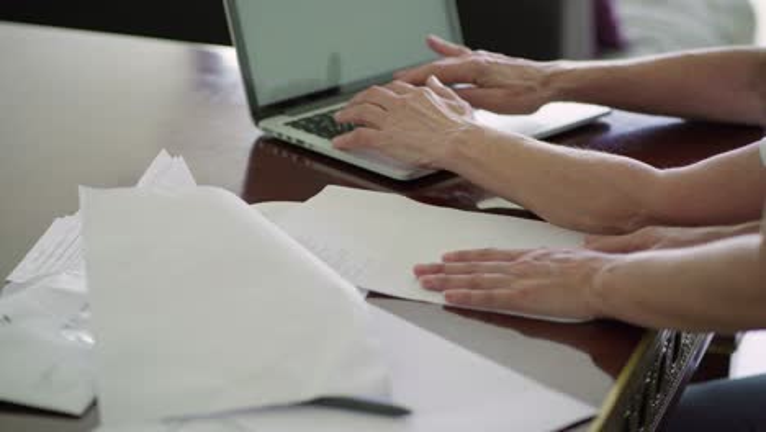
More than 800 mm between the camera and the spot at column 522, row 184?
Yes
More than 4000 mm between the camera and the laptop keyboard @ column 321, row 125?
No
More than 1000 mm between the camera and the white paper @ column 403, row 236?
Yes
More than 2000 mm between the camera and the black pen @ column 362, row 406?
No
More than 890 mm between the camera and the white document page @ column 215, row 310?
Yes
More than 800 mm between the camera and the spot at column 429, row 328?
Yes
